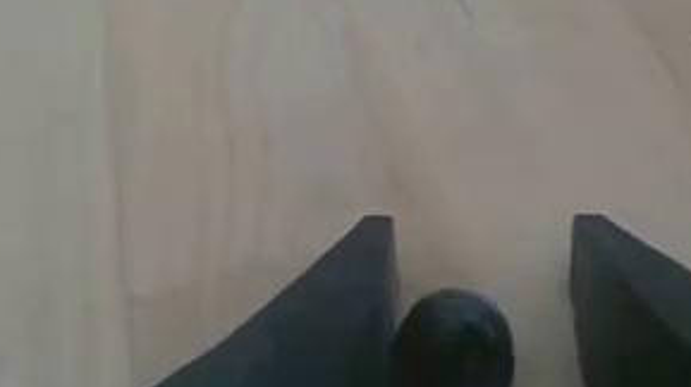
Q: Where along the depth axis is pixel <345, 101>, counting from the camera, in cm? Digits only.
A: 14.0
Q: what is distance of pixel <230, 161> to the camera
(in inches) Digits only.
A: 5.3
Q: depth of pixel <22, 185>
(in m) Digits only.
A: 0.137
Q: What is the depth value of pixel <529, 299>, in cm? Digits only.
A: 11.5
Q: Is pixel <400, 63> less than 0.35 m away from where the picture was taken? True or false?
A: true
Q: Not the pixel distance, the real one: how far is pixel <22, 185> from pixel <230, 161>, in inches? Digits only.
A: 1.4
